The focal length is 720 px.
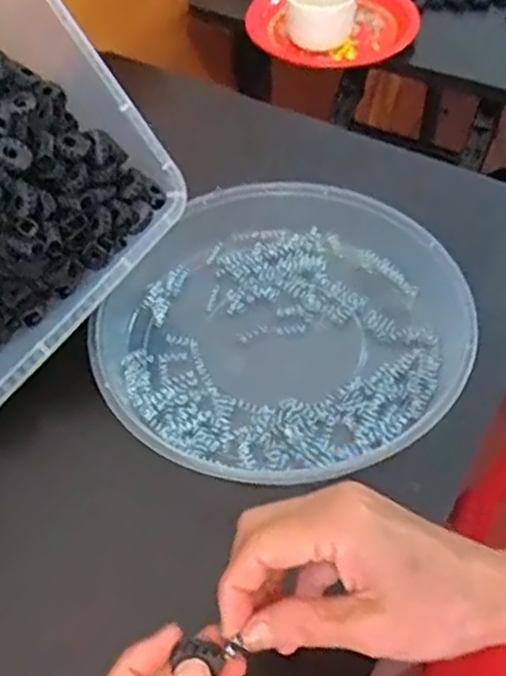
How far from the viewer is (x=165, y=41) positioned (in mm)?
854

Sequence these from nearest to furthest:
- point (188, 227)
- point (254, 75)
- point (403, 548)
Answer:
point (403, 548) < point (188, 227) < point (254, 75)

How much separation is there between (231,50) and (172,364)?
490 millimetres

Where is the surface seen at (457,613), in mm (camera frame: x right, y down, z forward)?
(80, 107, 276)

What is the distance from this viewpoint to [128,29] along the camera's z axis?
846 millimetres

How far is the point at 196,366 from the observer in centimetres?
46.5

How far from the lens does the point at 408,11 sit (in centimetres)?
72.6

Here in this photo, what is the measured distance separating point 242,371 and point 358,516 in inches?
7.45

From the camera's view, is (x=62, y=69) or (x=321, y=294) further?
(x=321, y=294)

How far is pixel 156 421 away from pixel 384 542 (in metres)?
0.19

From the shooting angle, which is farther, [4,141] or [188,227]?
[188,227]

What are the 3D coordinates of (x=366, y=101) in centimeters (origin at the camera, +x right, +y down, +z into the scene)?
(20.4, -42.3, 127.7)

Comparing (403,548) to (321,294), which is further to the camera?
(321,294)

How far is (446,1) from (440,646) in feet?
2.29

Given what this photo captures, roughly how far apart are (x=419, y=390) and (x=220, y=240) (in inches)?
7.39

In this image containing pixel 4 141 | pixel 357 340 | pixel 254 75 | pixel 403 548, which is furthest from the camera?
pixel 254 75

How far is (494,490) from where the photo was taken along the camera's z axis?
43.59 inches

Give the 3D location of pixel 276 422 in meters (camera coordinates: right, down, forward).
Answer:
(0.014, 0.051, 0.433)

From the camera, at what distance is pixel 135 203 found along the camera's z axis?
0.46 metres

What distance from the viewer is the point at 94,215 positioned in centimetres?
43.8

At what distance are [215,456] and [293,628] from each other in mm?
144

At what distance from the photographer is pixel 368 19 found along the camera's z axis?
0.74m

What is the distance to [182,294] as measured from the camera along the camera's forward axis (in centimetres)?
50.6
